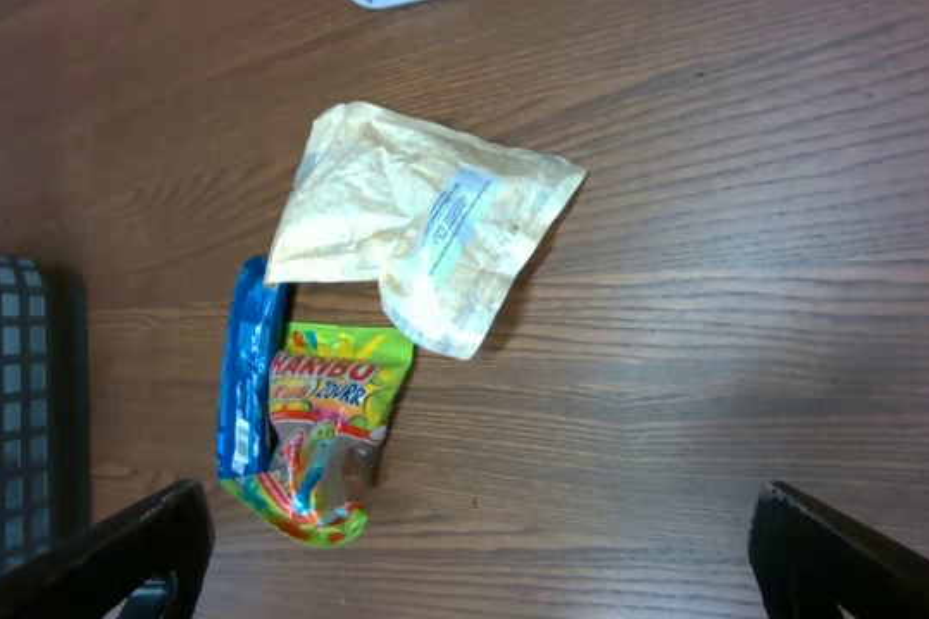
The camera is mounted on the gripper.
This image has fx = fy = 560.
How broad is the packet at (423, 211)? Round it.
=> The packet at (423, 211) is approximately 5 inches in width.
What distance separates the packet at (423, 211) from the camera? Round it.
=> The depth at the packet at (423, 211) is 14 inches.
